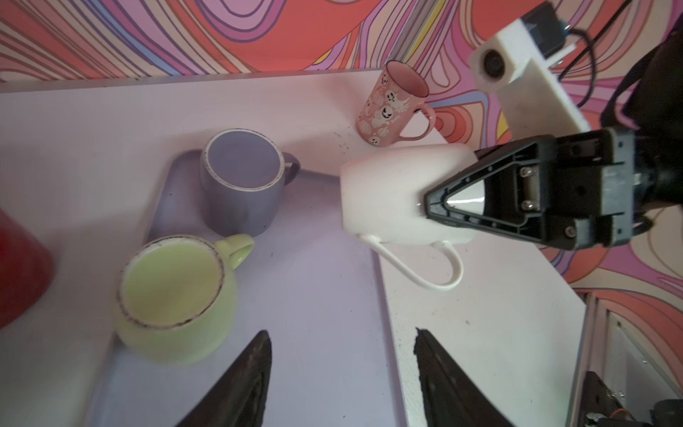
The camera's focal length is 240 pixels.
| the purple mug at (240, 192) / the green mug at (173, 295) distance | 96 mm |
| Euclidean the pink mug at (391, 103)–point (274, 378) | 391 mm |
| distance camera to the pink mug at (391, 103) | 402 mm |
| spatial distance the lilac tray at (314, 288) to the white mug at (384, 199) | 161 mm |
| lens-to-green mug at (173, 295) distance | 147 mm |
